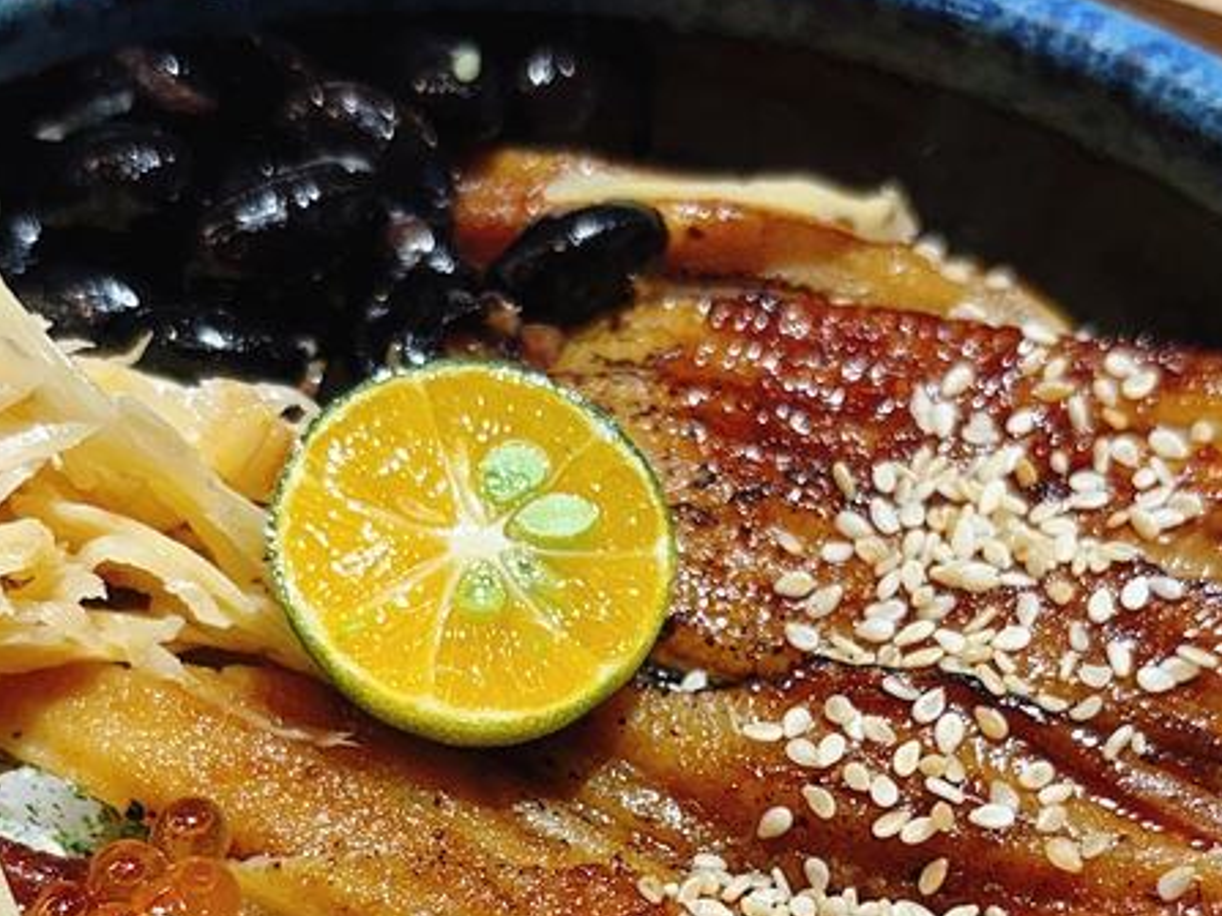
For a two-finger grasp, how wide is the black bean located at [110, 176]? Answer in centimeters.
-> 0.9 cm
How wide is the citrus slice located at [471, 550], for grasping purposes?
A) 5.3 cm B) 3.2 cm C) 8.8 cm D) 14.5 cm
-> B
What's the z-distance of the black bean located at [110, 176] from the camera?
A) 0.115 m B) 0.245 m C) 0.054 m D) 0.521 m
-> B
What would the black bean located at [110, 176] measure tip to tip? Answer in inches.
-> 0.6 in
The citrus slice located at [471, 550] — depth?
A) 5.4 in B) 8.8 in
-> B
